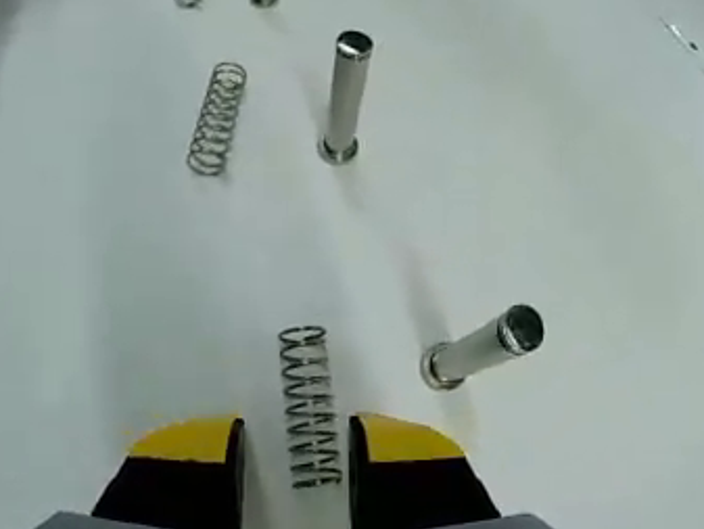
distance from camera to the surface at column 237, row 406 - 5 in
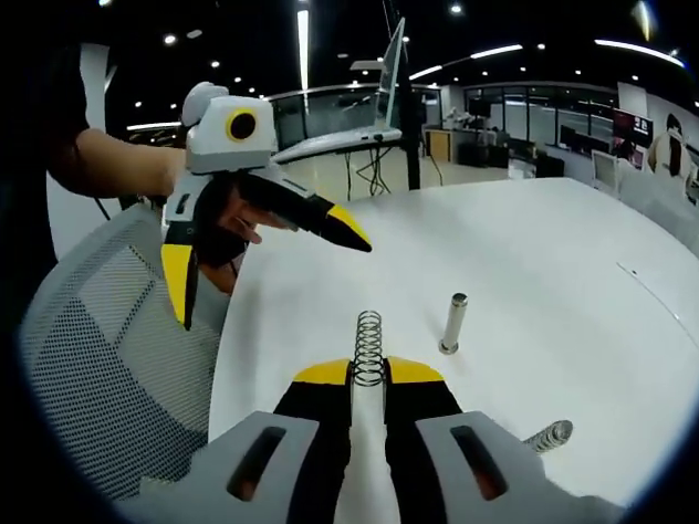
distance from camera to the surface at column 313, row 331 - 9 in
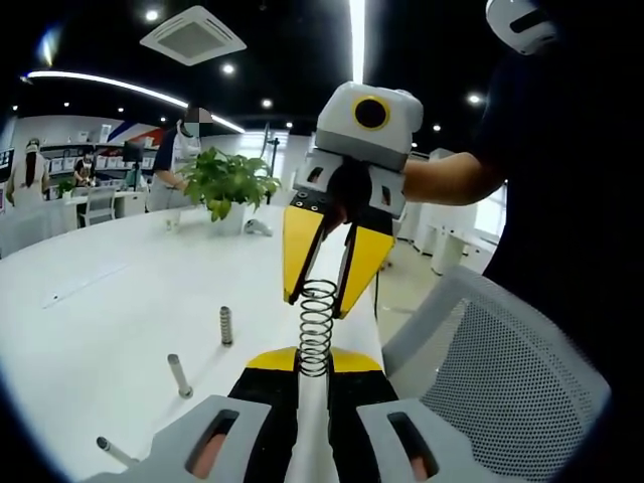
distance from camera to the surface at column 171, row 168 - 40 in
